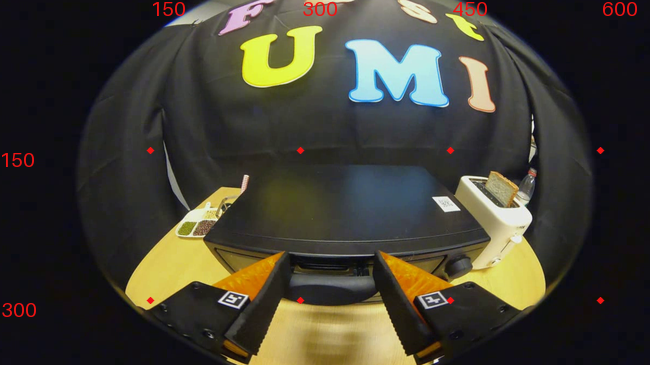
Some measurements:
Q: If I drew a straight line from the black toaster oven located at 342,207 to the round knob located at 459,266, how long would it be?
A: 6.5 inches
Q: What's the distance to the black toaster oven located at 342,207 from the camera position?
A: 7.8 inches
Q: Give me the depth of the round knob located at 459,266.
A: 5.0 inches
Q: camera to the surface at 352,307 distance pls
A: 8.1 inches
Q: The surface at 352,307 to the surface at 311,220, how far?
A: 7.8 inches
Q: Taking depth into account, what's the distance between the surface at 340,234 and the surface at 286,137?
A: 18.9 inches
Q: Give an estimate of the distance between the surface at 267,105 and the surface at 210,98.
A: 11.0 inches
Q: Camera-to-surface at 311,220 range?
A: 7.0 inches
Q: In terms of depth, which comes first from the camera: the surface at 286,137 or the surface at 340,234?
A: the surface at 340,234
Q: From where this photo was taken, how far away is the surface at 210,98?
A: 19.3 inches
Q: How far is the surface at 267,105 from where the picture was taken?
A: 20.0 inches
